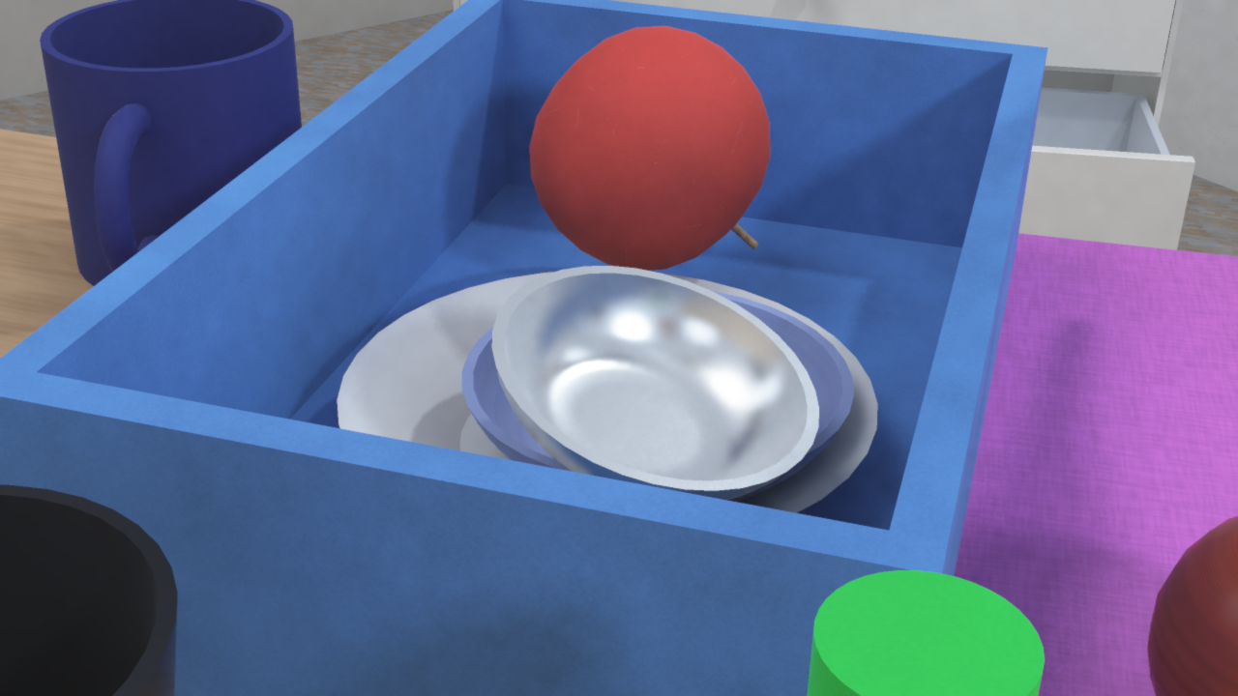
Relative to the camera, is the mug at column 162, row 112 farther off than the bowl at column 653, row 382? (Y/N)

Y

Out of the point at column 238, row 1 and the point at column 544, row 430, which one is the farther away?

point at column 238, row 1

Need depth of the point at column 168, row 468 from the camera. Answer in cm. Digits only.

32

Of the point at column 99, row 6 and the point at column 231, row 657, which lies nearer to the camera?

point at column 231, row 657

